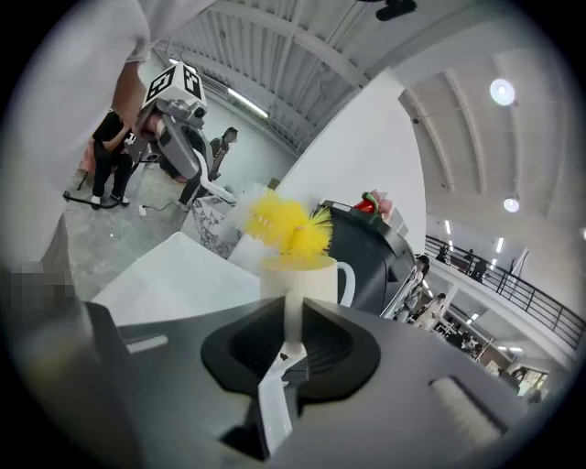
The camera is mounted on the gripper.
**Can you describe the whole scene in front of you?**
I'm in a large, bright indoor space with a white ribbed ceiling and a railed upper level on the right. At the centre, a brush with yellow bristles is at the mouth of a mug, and a tool with a black-and-white marker cube is at the upper left. Behind them are a dark bin and white panels, with several people in the background.

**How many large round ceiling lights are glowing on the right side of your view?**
There are two large round ceiling lights glowing on the right.

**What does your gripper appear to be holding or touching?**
My gripper appears to be holding a white mug.

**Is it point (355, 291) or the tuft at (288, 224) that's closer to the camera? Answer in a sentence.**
In the comparison between point (355, 291) and the tuft at (288, 224), the closer to the camera is the tuft at (288, 224).

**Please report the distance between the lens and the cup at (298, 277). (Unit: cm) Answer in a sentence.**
The distance from the camera to the cup at (298, 277) is 11.4 cm.

